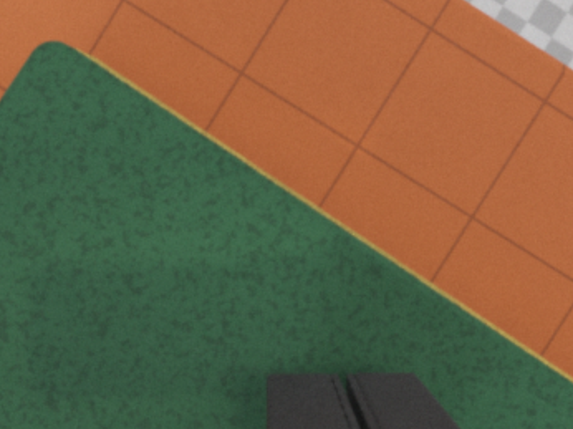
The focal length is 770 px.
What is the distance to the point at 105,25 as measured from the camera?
5.28 inches

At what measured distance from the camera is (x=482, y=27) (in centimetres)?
14.2

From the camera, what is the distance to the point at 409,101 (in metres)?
0.14

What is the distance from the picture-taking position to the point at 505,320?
0.15 m

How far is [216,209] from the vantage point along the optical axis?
0.11 meters

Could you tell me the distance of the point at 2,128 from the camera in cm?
10.4

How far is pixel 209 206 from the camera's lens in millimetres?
109

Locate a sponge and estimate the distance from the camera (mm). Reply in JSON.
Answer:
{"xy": [149, 338], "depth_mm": 110}

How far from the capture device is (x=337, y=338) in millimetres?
113
